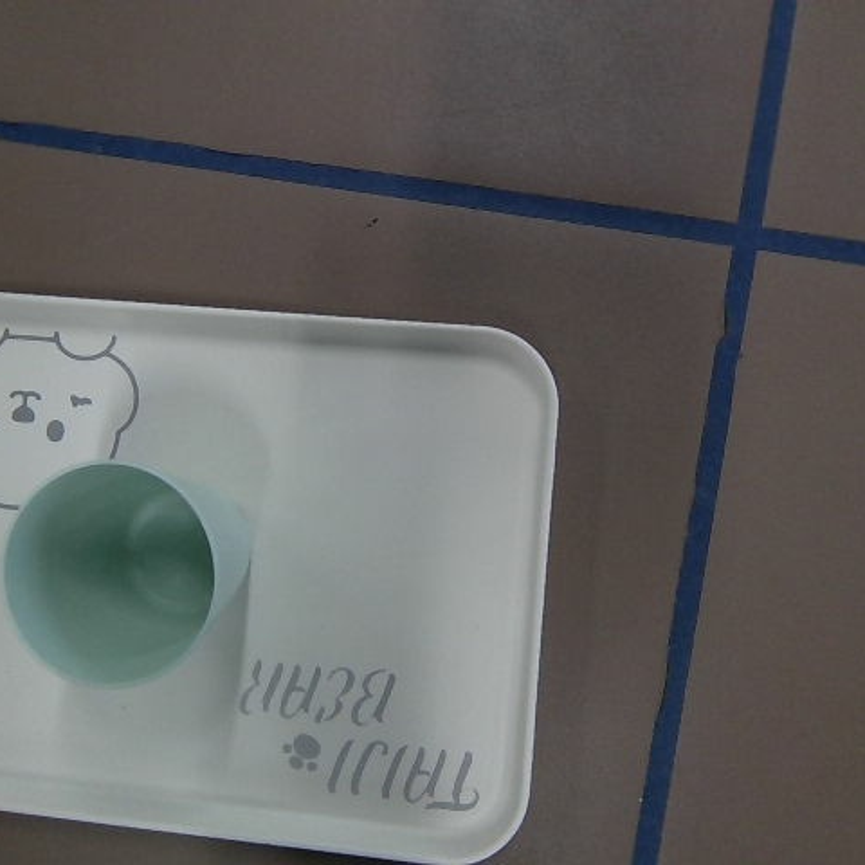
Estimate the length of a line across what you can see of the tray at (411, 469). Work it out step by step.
Actual size: about 22.3 cm
Edges: (167, 831), (214, 309)
Size in the image = sqrt((214 - 167)^2 + (831 - 309)^2) = 524 px
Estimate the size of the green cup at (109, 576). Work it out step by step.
Actual size: about 8.1 cm
Edges: (109, 464), (109, 685)
Size in the image = 685 - 464 = 221 px
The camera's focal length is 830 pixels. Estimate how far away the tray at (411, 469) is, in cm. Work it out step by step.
Distance = focal length * actual size / size in the image = 830 * 22.3 / 524 = 35.3 cm
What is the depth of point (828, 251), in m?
0.349
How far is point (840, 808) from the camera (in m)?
0.338
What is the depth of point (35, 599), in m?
0.297
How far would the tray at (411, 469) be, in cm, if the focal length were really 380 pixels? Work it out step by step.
Distance = focal length * actual size / size in the image = 380 * 22.3 / 524 = 16.2 cm
